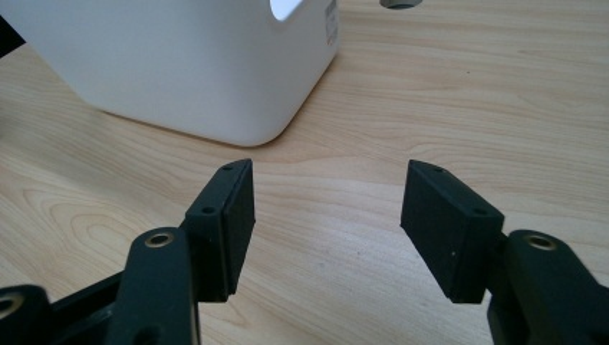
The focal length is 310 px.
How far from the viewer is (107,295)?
2.58 inches

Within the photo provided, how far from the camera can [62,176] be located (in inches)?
10.99

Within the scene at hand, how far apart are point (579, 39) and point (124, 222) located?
407 mm

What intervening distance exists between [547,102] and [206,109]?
0.832 ft

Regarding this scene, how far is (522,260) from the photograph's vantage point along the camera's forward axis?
0.062 m

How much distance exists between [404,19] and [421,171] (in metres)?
0.308

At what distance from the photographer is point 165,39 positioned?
0.589ft

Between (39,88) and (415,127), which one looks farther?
(39,88)

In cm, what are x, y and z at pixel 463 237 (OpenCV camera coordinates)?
(3.7, 1.5, 7.3)

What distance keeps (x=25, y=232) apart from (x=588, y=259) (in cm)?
37.8

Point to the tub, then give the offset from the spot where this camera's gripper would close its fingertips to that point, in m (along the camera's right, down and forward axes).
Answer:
[178, 65], offset (-0.087, -0.074, 0.083)

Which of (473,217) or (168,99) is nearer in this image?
(473,217)

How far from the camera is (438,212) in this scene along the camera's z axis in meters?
0.083

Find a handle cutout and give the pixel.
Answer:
[292, 7]

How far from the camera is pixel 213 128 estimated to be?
243 mm

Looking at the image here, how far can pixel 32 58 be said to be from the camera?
45.9 centimetres

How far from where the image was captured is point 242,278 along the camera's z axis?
18.9 cm

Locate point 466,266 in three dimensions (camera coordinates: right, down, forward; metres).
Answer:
(0.039, 0.023, 0.075)

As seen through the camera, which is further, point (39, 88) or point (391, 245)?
point (39, 88)
